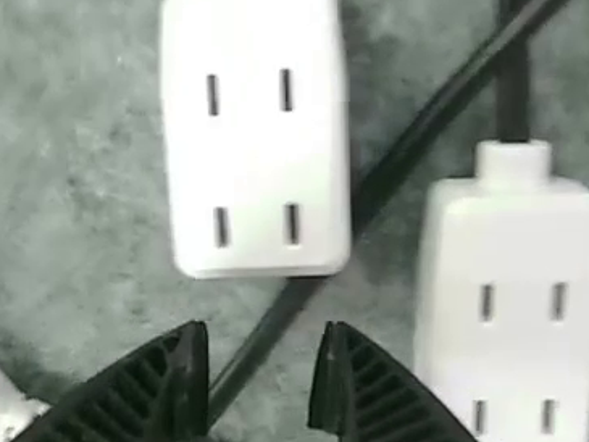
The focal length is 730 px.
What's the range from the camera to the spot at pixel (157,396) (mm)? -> 105
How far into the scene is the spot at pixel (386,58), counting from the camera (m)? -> 0.141
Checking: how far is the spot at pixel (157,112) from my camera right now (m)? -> 0.145
